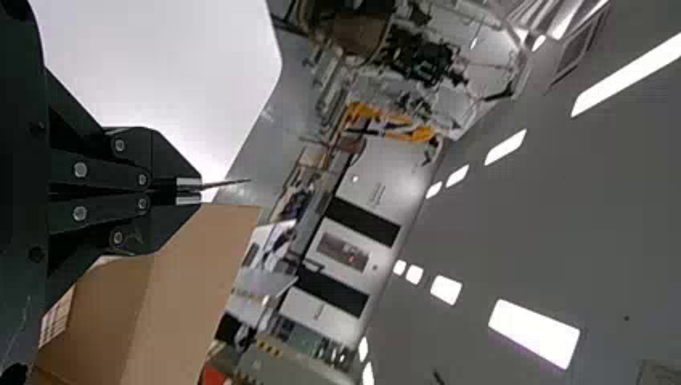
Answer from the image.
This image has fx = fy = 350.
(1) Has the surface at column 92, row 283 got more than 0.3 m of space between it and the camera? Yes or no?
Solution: Yes
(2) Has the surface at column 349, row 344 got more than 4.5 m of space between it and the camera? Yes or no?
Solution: Yes
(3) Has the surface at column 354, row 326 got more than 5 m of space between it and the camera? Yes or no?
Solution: Yes
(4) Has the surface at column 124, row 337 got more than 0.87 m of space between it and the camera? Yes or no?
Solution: No
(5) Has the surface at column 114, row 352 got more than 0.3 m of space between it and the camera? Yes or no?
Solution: Yes
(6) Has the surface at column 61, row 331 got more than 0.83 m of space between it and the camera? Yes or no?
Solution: No
